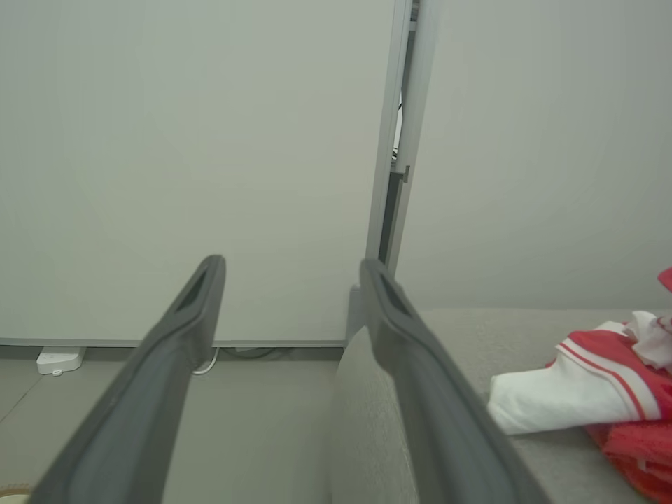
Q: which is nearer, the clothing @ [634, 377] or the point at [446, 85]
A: the clothing @ [634, 377]
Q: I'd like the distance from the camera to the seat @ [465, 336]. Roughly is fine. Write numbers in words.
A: forty-three centimetres
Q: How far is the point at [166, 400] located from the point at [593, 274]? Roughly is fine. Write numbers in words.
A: one hundred one centimetres
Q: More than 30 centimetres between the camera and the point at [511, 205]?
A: yes
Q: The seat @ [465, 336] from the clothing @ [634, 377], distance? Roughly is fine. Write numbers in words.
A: eighteen centimetres
